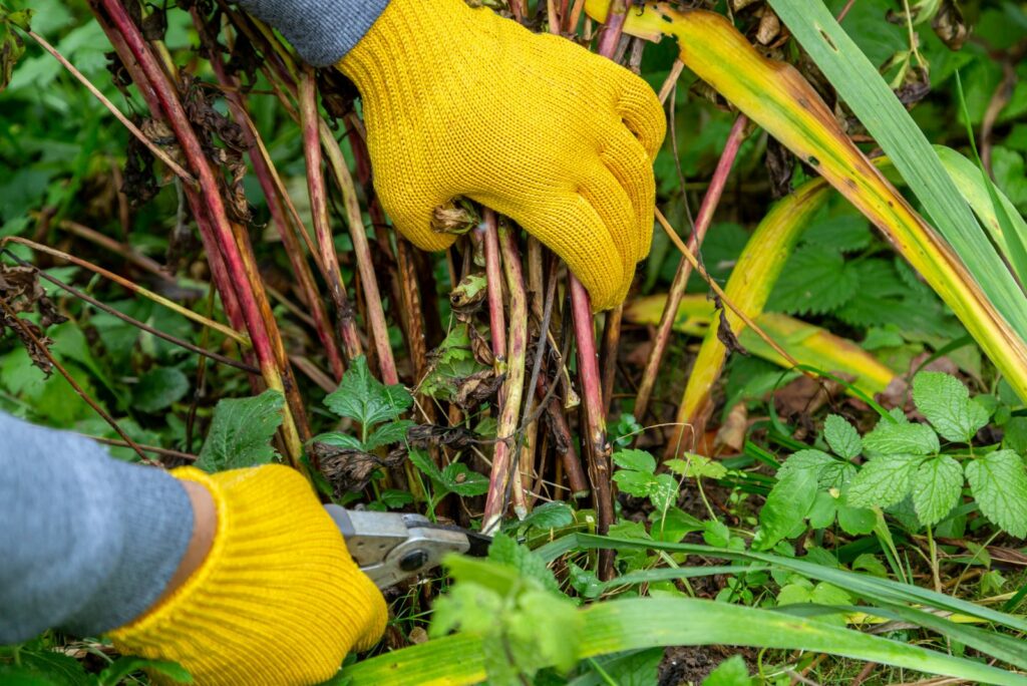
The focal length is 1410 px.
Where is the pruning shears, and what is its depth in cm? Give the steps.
Location: (400, 543)
Opposite edges: (343, 537), (486, 551)
Size in the image = √((486 - 343)² + (551 - 537)²) = 144 px
Physical size ≈ 8.1 cm
Distance = focal length · physical size / size in the image = 1410 · 8.1 / 144 = 79.3 cm
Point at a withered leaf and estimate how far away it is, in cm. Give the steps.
Location: (350, 465)
Opposite edges: (318, 465), (401, 462)
Size in the image = √((401 - 318)² + (465 - 462)²) = 83 px
Physical size ≈ 5.0 cm
Distance = focal length · physical size / size in the image = 1410 · 5.0 / 83 = 84.9 cm
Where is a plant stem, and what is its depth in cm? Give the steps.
Location: (273, 202)
Opposite edges: (194, 7), (341, 377)
Size in the image = √((341 - 194)² + (377 - 7)²) = 398 px
Physical size ≈ 27.6 cm
Distance = focal length · physical size / size in the image = 1410 · 27.6 / 398 = 97.8 cm
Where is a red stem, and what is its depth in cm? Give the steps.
Location: (686, 266)
Opposite edges: (635, 414), (741, 114)
Size in the image = √((741 - 635)² + (414 - 114)²) = 318 px
Physical size ≈ 22.3 cm
Distance = focal length · physical size / size in the image = 1410 · 22.3 / 318 = 98.9 cm
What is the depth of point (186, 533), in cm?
71.2
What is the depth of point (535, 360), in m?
0.884
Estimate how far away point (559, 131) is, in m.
0.857
